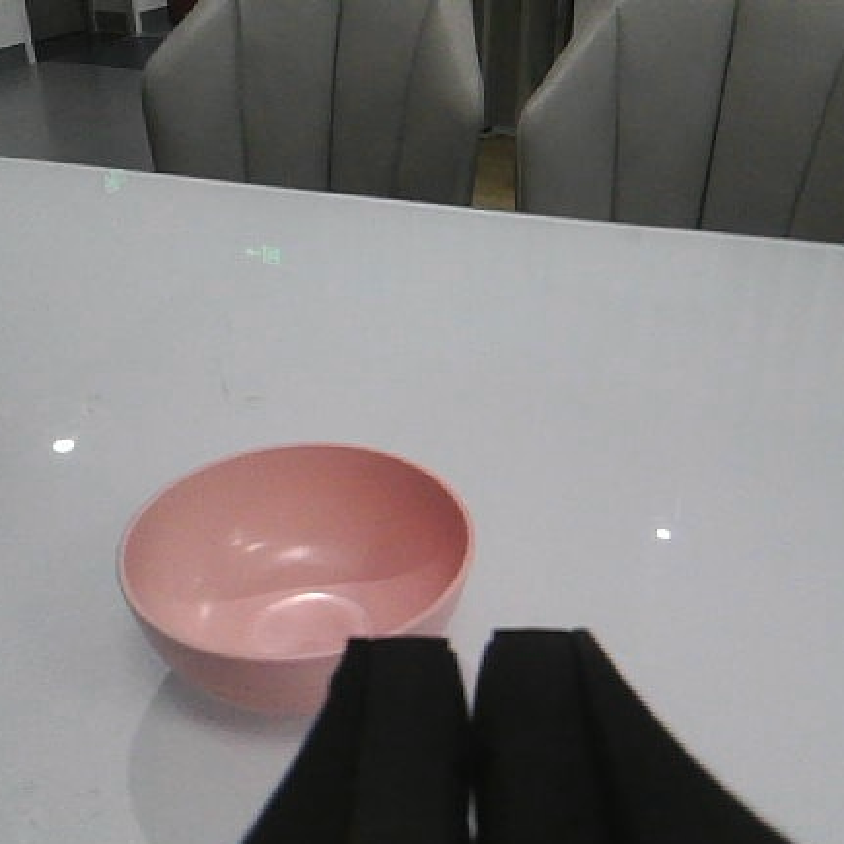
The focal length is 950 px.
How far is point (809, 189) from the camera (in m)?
1.168
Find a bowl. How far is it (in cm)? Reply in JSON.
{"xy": [279, 555], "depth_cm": 40.5}
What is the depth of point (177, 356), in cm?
61.9
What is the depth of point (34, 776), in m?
0.341
